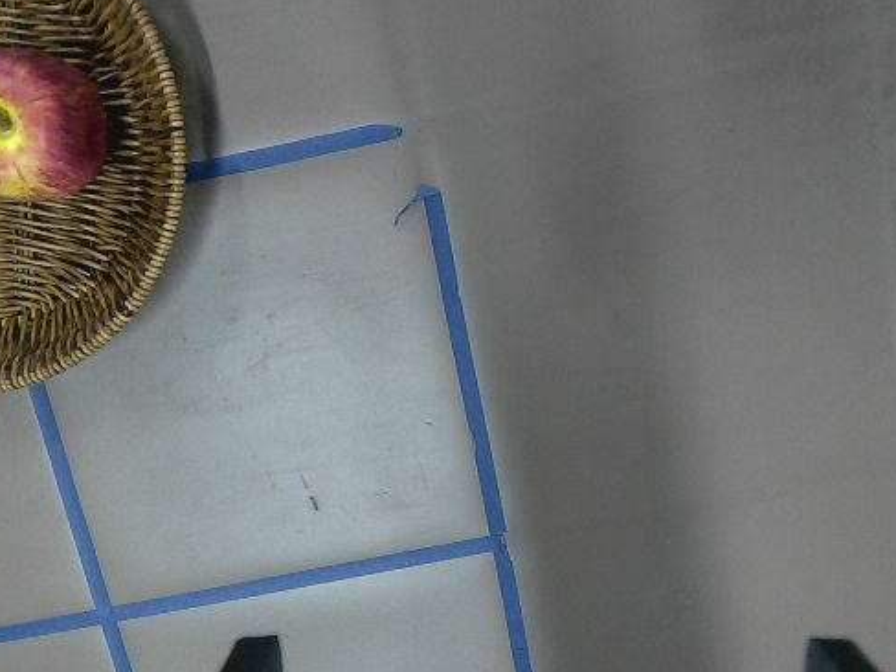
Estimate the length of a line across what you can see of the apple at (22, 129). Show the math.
Physical span ≈ 6.7 cm
Endpoints: (22, 48), (22, 199)
Span in pixels = 199 − 48 = 151 px
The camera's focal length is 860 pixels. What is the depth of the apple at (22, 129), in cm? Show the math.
Distance from the camera = focal length × physical span ÷ span in pixels = 860 × 6.7 ÷ 151 = 38.2 cm
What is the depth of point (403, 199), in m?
0.458
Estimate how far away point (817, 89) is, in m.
0.445
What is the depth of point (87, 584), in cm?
51.2
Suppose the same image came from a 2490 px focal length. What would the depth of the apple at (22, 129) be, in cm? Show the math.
Distance from the camera = focal length × physical span ÷ span in pixels = 2490 × 6.7 ÷ 151 = 110.5 cm
